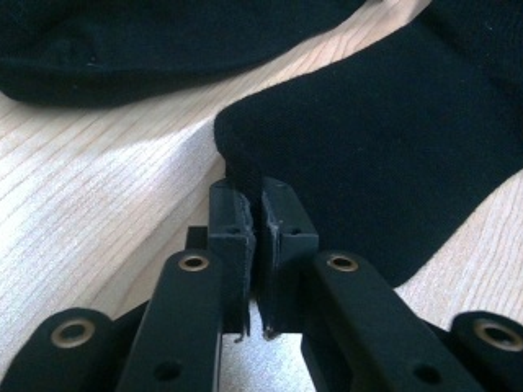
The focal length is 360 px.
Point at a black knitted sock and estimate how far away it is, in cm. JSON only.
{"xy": [401, 131], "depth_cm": 13.2}
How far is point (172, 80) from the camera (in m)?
0.121
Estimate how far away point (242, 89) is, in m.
0.127
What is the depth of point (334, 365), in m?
0.065
